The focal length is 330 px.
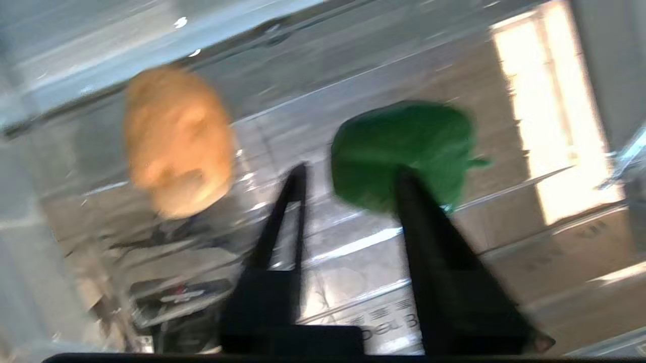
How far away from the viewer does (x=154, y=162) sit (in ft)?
0.641

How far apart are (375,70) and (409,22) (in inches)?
1.82

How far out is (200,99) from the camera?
21.0 cm

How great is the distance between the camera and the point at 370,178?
17.0cm

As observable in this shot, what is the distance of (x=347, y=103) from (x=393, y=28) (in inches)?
2.79

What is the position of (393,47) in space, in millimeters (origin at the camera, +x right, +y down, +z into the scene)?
(59, -111, 270)

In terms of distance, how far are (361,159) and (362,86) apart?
0.414ft

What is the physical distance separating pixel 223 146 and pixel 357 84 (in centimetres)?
12.7

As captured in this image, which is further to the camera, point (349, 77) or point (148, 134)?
point (349, 77)

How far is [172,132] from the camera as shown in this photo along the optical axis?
199mm

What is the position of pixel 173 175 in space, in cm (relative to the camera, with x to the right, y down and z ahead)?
(-9.2, -0.3, 19.9)

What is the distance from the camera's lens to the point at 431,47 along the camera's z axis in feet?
0.871

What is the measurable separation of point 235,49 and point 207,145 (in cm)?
10.2

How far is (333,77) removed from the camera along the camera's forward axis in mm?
269

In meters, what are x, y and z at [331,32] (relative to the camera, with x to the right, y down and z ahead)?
(0.007, -0.120, 0.264)

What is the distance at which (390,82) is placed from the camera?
0.276 metres

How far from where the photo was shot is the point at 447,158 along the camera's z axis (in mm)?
160

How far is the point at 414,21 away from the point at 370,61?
0.047 m

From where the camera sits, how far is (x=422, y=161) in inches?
6.27

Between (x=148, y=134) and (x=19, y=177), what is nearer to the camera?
(x=148, y=134)
